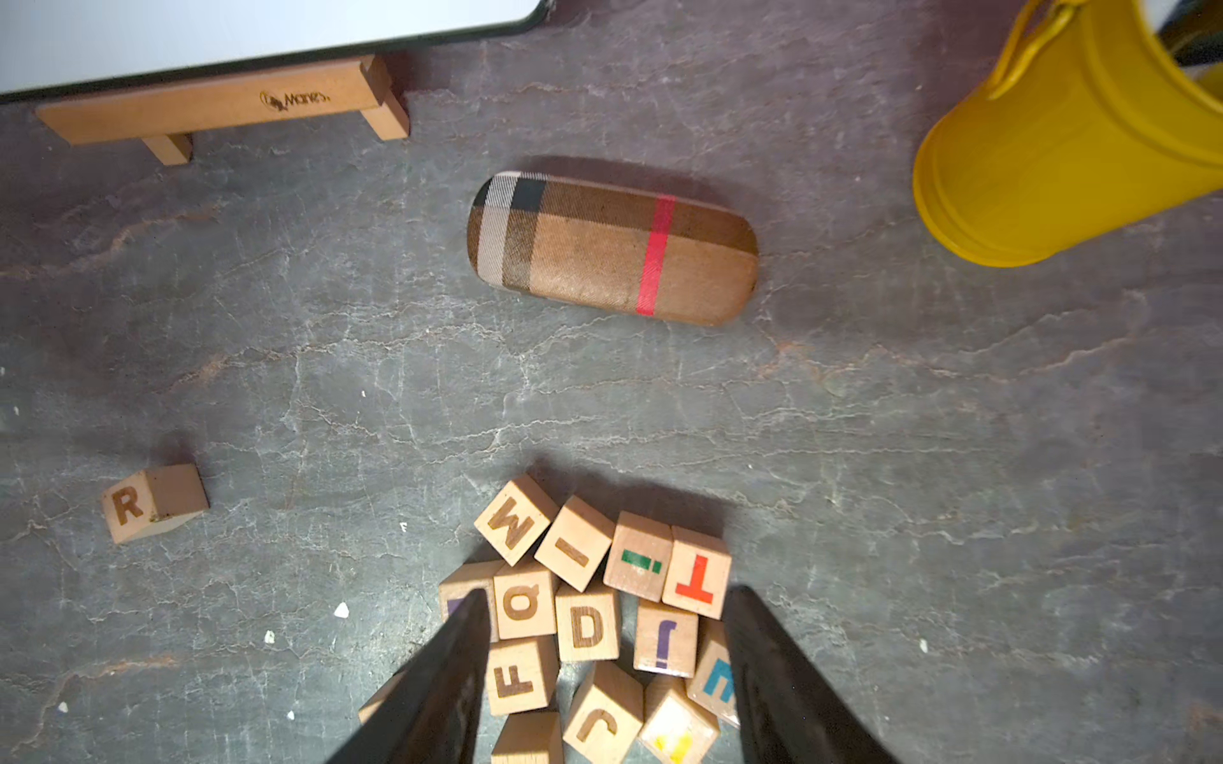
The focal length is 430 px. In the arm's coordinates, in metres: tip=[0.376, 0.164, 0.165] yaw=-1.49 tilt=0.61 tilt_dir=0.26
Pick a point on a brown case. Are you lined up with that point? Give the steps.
Brown case: at (626, 250)
Where the gripper would land if lowered straight down: (637, 509)
Error right in the image ~ -0.005 m
Error up in the image ~ 0.127 m
Image right, in the arm's axes = (cos(yaw), sin(yaw)) = (cos(-1.49), sin(-1.49)) = (0.081, -0.997)
Image up, in the arm's axes = (-sin(yaw), cos(yaw)) = (0.997, 0.081)
Move = error right * image right + error up * image up = -0.005 * (0.081, -0.997) + 0.127 * (0.997, 0.081) = (0.126, 0.015) m
New position = tip + move = (0.376, 0.164) + (0.126, 0.015) = (0.502, 0.179) m
Distance to move = sqrt(0.126**2 + 0.015**2) = 0.127 m
Lined up (within 0.02 m)? 0.127 >= 0.02, so no
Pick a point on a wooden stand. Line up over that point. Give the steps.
Wooden stand: at (163, 113)
Where the gripper would land if lowered straight down: (637, 509)
Error right in the image ~ -0.262 m
Error up in the image ~ 0.201 m
Image right, in the arm's axes = (cos(yaw), sin(yaw)) = (cos(-1.49), sin(-1.49)) = (0.081, -0.997)
Image up, in the arm's axes = (-sin(yaw), cos(yaw)) = (0.997, 0.081)
Move = error right * image right + error up * image up = -0.262 * (0.081, -0.997) + 0.201 * (0.997, 0.081) = (0.179, 0.277) m
New position = tip + move = (0.376, 0.164) + (0.179, 0.277) = (0.555, 0.441) m
Distance to move = sqrt(0.179**2 + 0.277**2) = 0.330 m
Lined up before the move (within 0.02 m)? 0.330 >= 0.02, so no
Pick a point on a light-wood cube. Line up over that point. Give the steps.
Light-wood cube: at (159, 497)
Where the gripper would land if lowered straight down: (637, 509)
Error right in the image ~ -0.277 m
Error up in the image ~ 0.001 m
Image right, in the arm's axes = (cos(yaw), sin(yaw)) = (cos(-1.49), sin(-1.49)) = (0.081, -0.997)
Image up, in the arm's axes = (-sin(yaw), cos(yaw)) = (0.997, 0.081)
Move = error right * image right + error up * image up = -0.277 * (0.081, -0.997) + 0.001 * (0.997, 0.081) = (-0.021, 0.276) m
New position = tip + move = (0.376, 0.164) + (-0.021, 0.276) = (0.355, 0.440) m
Distance to move = sqrt((-0.021)**2 + 0.276**2) = 0.277 m
Lined up before the move (within 0.02 m)? 0.277 >= 0.02, so no
